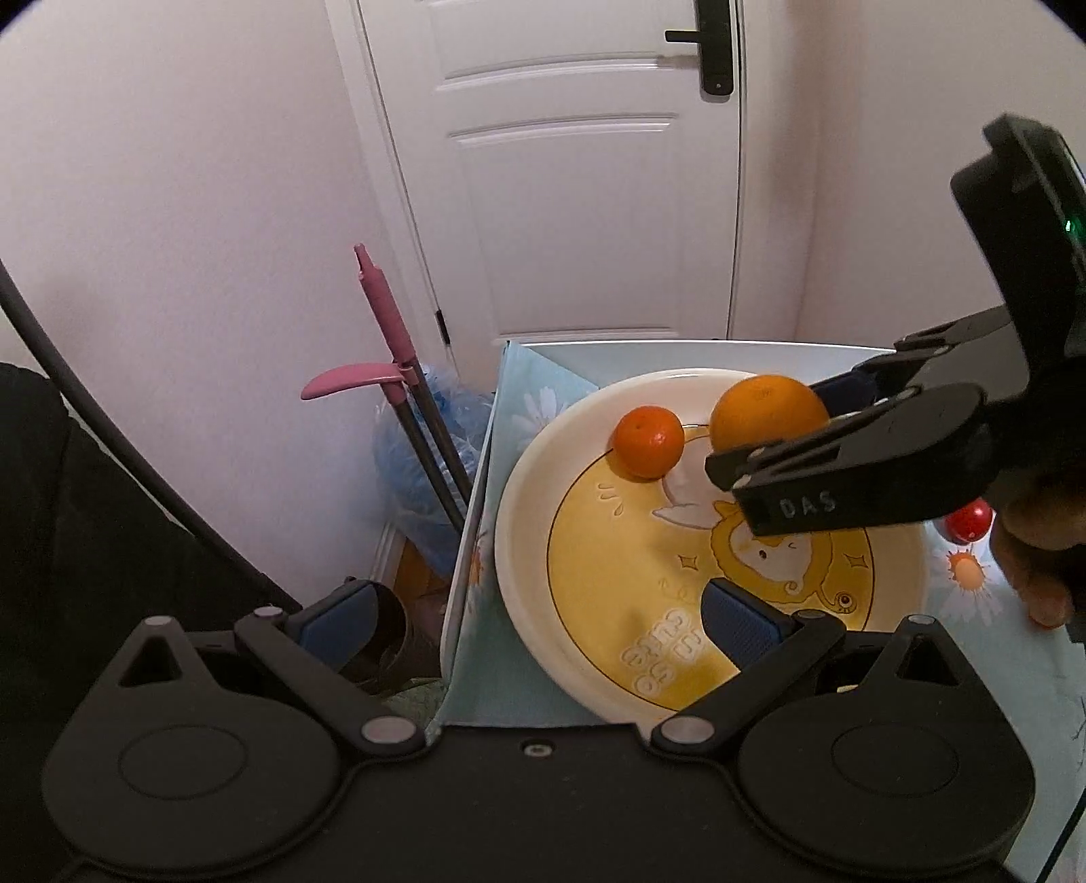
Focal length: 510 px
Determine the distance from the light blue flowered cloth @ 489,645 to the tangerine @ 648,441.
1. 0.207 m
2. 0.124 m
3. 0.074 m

2

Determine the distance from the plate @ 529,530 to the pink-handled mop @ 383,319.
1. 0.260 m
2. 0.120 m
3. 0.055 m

1

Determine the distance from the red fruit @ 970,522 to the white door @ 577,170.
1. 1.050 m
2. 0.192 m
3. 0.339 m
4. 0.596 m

1

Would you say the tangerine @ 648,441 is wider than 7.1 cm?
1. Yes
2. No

2

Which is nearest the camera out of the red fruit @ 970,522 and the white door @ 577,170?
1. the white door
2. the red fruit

2

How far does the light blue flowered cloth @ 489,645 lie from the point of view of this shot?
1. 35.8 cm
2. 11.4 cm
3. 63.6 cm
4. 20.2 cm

4

